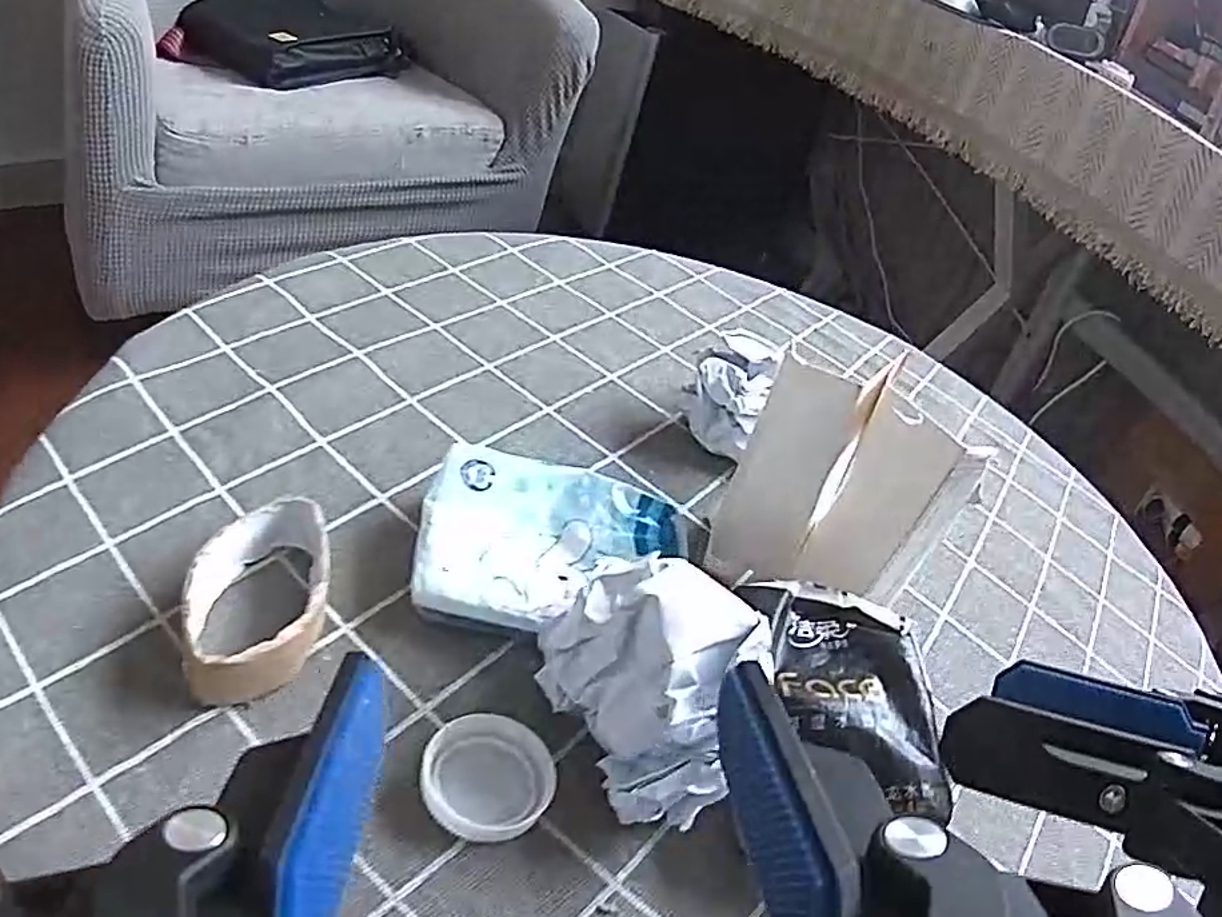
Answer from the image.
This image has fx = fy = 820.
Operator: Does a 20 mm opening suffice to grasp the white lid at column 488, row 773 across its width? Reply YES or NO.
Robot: NO
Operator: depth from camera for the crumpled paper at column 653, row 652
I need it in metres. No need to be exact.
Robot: 0.17 m
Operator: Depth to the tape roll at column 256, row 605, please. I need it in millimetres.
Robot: 212 mm
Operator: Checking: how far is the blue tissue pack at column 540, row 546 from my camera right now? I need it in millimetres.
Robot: 234 mm
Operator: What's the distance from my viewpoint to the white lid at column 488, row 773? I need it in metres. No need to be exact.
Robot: 0.19 m
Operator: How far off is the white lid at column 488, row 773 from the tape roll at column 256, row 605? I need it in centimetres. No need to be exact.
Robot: 8 cm
